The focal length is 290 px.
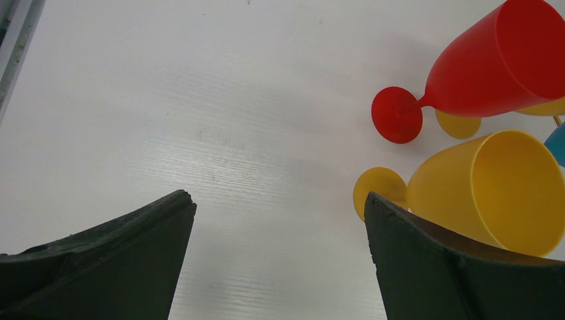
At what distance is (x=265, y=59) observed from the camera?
0.336 metres

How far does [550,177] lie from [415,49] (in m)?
0.251

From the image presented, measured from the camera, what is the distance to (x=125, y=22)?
0.998 ft

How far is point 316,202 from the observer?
327 mm

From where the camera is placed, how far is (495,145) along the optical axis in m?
0.209

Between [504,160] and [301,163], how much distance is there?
0.186 m

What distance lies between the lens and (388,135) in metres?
0.359

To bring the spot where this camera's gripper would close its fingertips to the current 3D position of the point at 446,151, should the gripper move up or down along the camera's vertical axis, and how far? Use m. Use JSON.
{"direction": "up", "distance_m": 0.025}

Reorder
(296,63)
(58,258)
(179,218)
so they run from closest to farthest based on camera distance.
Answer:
(58,258), (179,218), (296,63)

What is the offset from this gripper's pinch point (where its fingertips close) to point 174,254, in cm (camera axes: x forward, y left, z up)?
(-2.4, 4.4, -2.3)

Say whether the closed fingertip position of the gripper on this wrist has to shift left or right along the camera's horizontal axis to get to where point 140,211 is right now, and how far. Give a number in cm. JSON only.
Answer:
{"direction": "left", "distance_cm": 5.2}

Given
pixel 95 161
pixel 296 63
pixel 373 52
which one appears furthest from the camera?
pixel 373 52

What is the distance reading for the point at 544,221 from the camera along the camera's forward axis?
0.202m

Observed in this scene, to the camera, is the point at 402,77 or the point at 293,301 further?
the point at 402,77

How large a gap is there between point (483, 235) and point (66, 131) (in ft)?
1.173

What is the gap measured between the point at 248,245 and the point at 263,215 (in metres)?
0.034

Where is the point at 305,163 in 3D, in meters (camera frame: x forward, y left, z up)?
(0.330, -0.022, 0.000)

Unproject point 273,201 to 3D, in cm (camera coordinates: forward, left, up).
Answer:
(31.5, 1.4, -4.2)

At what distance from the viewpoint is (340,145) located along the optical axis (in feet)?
1.128

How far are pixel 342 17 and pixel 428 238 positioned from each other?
0.357m

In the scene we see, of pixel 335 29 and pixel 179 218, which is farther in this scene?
pixel 335 29

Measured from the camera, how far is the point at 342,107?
352 millimetres

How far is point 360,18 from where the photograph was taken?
37.7 centimetres

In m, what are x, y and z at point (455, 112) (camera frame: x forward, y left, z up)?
(0.265, -0.156, 0.047)

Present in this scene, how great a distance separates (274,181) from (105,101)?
0.624ft

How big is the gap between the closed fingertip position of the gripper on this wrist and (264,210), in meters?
0.166

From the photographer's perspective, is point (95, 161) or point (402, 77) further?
point (402, 77)
